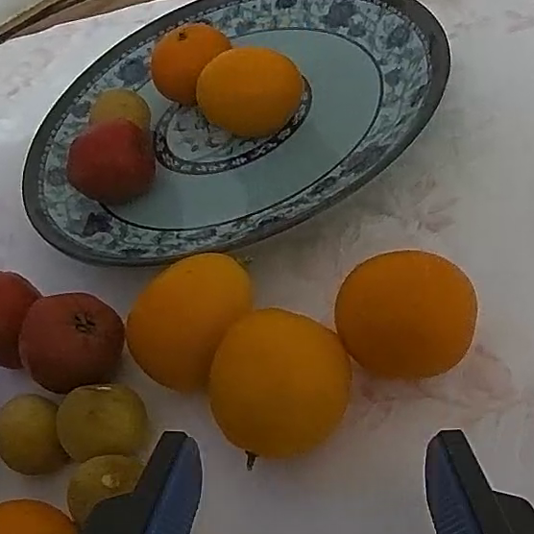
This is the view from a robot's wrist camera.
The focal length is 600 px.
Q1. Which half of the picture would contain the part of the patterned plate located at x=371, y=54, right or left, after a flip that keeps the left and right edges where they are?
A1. right

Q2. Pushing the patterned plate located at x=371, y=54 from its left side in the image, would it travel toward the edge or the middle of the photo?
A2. the edge

